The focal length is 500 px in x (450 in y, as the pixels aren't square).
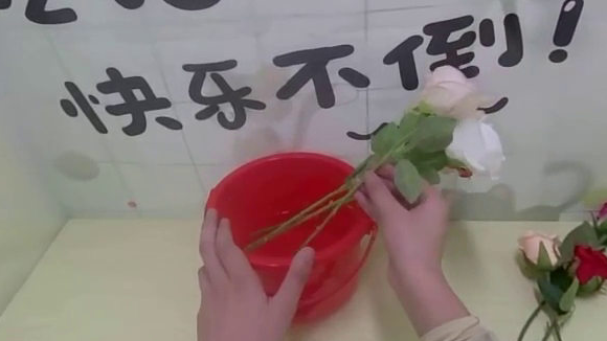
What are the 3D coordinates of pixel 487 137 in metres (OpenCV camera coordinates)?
(0.183, -0.036, 0.495)

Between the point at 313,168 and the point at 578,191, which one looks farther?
the point at 578,191

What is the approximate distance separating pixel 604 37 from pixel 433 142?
0.239m

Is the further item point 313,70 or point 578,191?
point 578,191

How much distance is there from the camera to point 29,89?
62.8 centimetres

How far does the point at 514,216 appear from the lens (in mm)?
734

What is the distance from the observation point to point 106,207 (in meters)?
0.809

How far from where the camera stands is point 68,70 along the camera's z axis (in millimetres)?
595

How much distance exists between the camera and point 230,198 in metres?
0.609

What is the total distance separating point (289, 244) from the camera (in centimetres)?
60.2

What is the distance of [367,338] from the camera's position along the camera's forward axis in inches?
24.87

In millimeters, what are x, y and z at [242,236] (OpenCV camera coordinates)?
(-73, 86, 618)

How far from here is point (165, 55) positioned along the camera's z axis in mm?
564

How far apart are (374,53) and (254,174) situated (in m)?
0.212

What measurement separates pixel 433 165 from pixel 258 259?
22.9cm

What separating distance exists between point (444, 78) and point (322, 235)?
241 mm

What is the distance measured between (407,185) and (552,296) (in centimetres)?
26.6

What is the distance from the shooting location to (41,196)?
756 millimetres

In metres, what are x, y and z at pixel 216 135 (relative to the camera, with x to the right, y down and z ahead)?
(-0.113, -0.051, 0.656)

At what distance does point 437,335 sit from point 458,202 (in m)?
0.313
